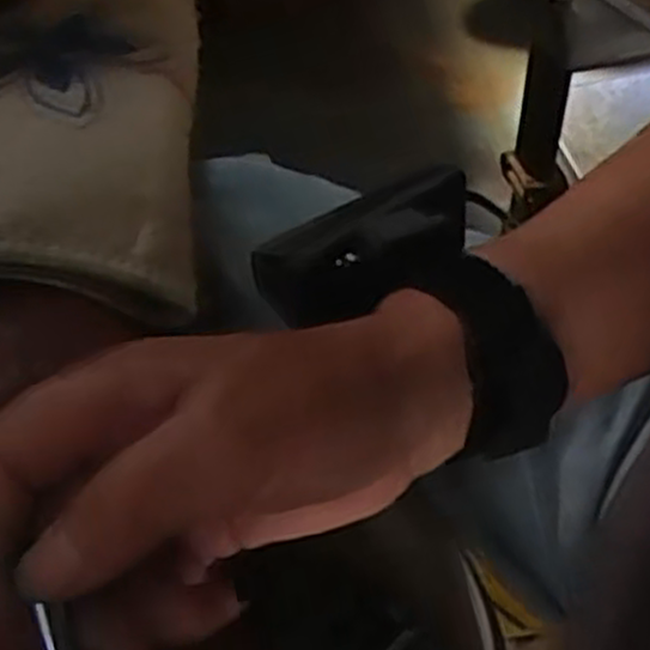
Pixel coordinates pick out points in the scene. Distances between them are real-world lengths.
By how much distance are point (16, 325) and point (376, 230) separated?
185 mm

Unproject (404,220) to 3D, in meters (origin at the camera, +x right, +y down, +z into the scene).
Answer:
(0.024, -0.031, 0.274)

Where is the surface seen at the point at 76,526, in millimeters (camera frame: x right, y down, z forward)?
(-59, 47, 209)

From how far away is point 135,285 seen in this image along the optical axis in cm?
39.6

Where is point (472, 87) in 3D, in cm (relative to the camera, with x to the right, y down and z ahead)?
(20.8, -33.7, 129.9)

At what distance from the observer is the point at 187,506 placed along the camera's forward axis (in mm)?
210

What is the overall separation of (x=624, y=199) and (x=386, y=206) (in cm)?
7.3

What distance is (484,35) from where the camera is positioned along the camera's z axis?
1353 mm

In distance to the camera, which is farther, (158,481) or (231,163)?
(231,163)

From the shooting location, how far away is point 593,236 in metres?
0.273

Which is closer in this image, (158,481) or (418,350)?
(158,481)

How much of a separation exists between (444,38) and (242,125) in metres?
0.369

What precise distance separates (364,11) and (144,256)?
986 mm

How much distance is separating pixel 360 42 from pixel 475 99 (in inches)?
7.13

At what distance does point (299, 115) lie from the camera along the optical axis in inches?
46.96

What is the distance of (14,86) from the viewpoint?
0.461m

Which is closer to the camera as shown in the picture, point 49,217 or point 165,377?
point 165,377

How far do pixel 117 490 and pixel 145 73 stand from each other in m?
0.326

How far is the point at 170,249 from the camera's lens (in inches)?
15.93

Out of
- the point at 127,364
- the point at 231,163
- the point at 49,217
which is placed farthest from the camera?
the point at 231,163

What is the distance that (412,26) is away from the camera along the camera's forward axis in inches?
52.10

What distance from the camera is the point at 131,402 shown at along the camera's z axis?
22.2cm

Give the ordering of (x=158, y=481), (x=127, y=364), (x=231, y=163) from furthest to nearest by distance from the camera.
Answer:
(x=231, y=163) > (x=127, y=364) > (x=158, y=481)
